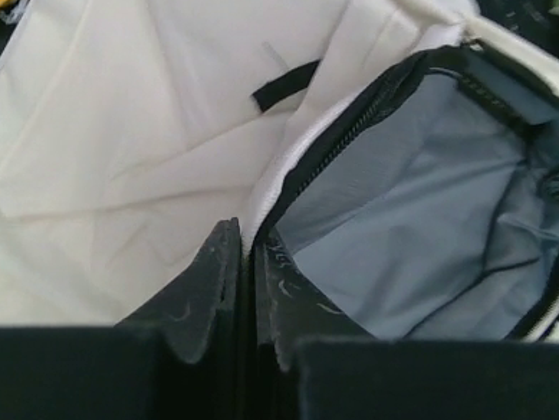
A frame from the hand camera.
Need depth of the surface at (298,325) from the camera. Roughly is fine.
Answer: 8 centimeters.
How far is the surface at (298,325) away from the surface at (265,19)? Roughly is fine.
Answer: 29 centimeters.
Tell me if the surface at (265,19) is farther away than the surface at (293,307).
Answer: Yep.
